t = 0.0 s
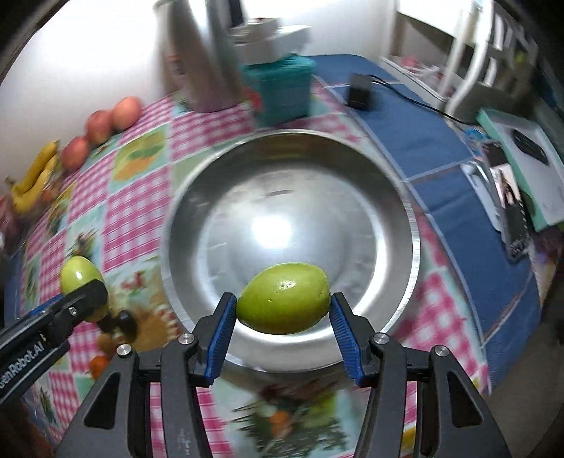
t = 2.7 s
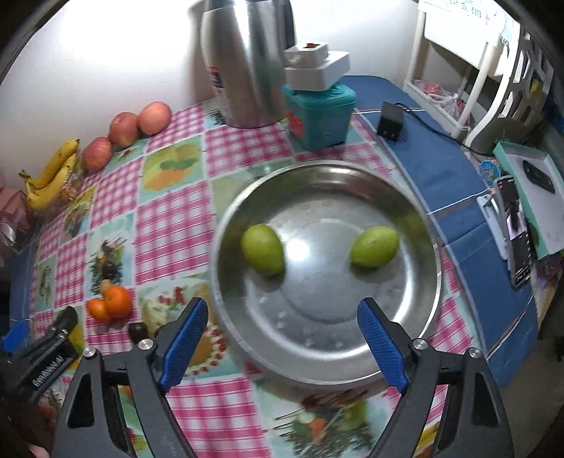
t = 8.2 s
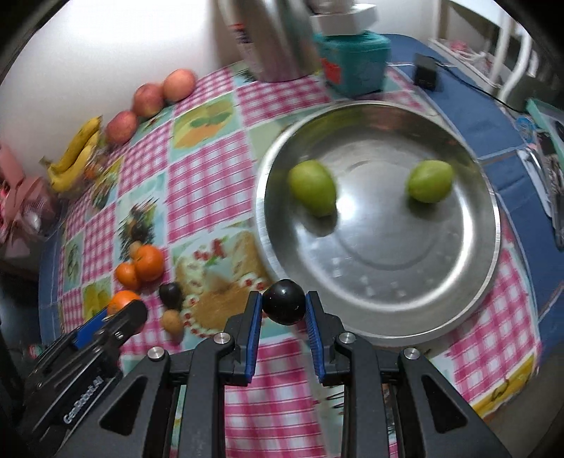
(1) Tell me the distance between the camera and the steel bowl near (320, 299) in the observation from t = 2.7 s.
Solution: About 20.8 centimeters
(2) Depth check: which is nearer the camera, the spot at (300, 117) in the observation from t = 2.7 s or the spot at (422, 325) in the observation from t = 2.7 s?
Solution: The spot at (422, 325) in the observation from t = 2.7 s
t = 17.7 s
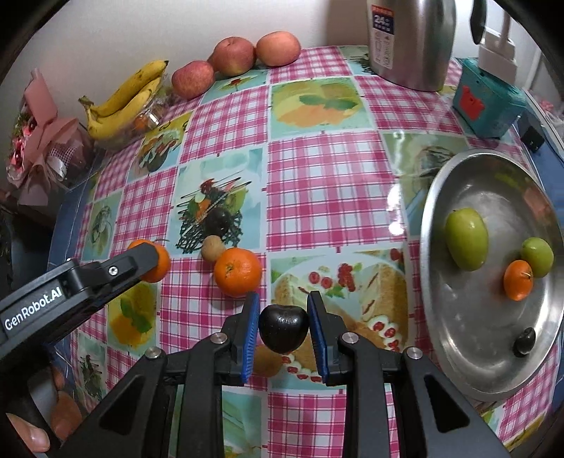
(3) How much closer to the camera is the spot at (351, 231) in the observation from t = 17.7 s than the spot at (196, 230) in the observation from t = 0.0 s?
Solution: 3.1 centimeters
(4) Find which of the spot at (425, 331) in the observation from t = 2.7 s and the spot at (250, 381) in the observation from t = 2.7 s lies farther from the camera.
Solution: The spot at (250, 381) in the observation from t = 2.7 s
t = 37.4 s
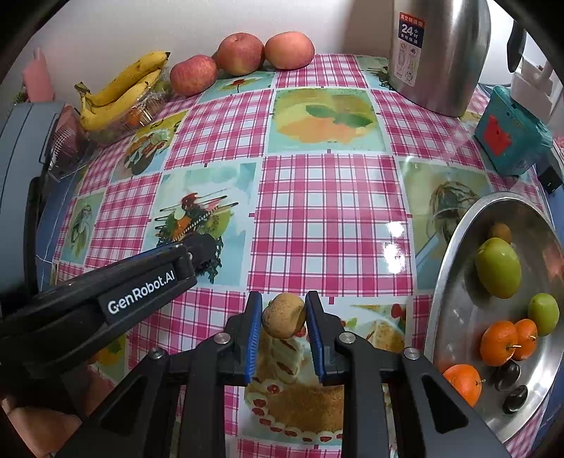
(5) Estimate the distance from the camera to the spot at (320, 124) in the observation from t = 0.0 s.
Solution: About 26.2 centimeters
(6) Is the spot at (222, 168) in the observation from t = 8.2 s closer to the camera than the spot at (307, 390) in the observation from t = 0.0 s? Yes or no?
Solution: No
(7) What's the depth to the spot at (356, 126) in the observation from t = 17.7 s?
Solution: About 20.1 centimeters
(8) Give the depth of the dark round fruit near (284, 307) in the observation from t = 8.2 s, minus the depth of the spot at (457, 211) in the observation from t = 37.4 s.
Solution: -2.7 centimeters
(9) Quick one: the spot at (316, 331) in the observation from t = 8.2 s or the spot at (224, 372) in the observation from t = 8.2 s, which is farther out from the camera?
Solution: The spot at (316, 331) in the observation from t = 8.2 s
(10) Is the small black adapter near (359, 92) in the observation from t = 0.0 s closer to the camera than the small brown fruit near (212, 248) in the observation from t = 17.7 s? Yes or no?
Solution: No
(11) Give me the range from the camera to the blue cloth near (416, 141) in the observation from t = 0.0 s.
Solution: About 24.2 centimeters
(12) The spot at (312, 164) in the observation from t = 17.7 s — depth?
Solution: About 20.1 centimeters
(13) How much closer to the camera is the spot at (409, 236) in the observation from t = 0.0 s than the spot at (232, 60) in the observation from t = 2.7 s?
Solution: 4.7 centimeters
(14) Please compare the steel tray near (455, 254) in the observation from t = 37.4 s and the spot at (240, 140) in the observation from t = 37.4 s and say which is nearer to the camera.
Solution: The steel tray near (455, 254) in the observation from t = 37.4 s
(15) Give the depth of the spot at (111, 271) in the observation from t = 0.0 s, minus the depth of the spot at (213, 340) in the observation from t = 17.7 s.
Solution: 13.2 centimeters
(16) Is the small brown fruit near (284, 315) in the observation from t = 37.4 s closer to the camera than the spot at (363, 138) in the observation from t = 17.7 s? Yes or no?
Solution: Yes
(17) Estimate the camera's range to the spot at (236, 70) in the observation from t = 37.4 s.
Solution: About 25.2 centimeters
